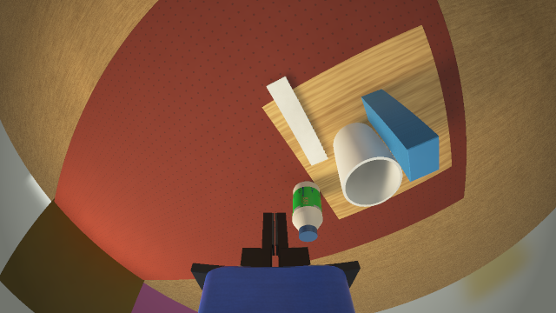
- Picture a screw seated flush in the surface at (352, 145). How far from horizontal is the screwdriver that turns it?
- 1°
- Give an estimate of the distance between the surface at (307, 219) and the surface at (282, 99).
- 190 mm
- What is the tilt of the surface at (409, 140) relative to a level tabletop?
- 90°
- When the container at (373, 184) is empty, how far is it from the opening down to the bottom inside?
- 101 mm
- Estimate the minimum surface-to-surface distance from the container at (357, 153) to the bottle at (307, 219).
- 67 mm
